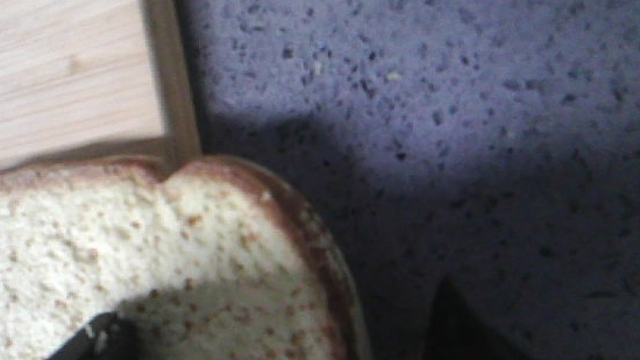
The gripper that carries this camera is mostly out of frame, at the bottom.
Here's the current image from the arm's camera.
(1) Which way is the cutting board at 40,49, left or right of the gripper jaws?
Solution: Left
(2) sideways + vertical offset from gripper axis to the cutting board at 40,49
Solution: Left: 62 millimetres, up: 53 millimetres
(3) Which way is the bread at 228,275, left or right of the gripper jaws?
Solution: Left
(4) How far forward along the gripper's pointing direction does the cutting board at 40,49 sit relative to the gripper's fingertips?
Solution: 57 millimetres
